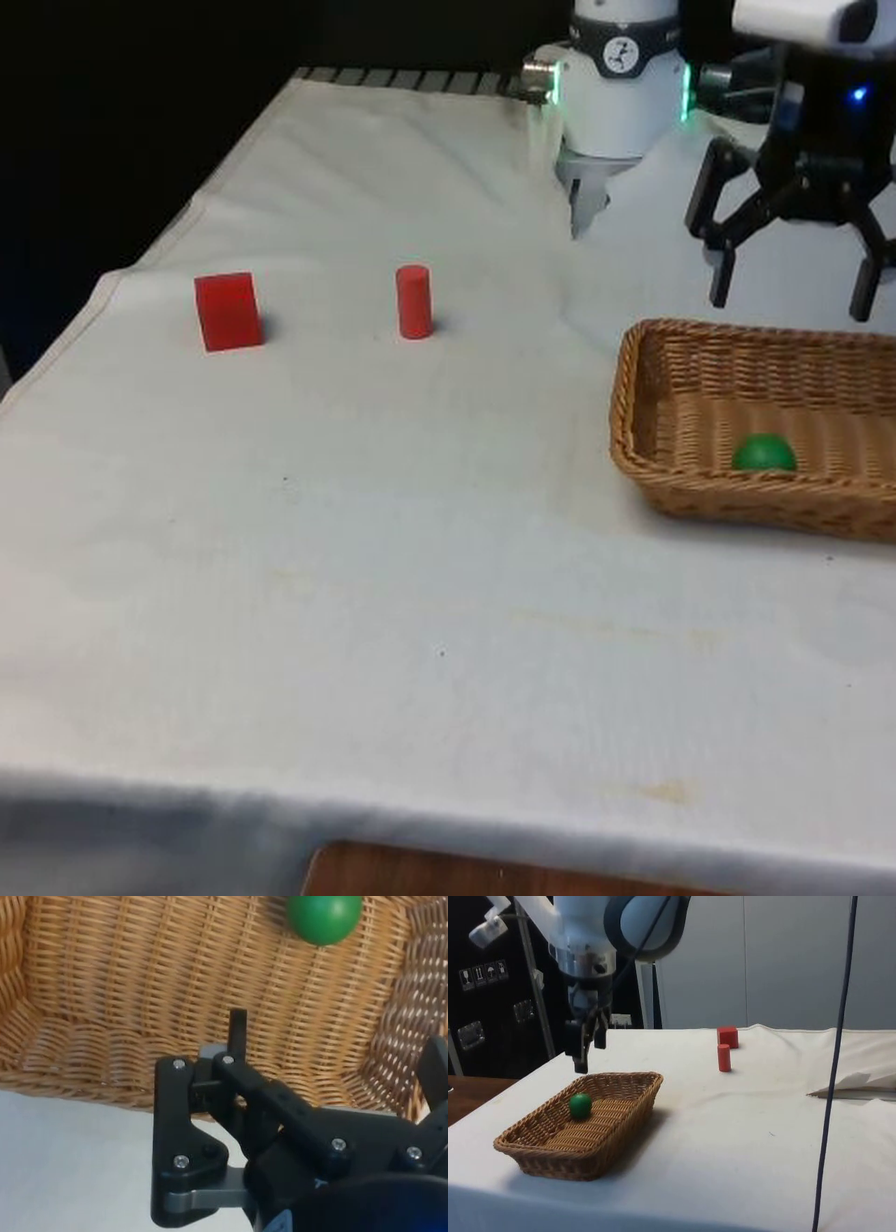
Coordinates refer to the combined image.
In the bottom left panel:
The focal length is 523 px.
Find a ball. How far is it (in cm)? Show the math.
Location: (324, 915)
Opposite edges: (287, 918), (359, 918)
Span in pixels = 359 - 287 = 72 px
True span ≈ 4.2 cm
Depth = focal length * true span / span in pixels = 523 * 4.2 / 72 = 30.5 cm
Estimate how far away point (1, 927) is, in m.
0.29
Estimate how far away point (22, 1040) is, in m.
0.32
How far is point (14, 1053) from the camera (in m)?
0.31
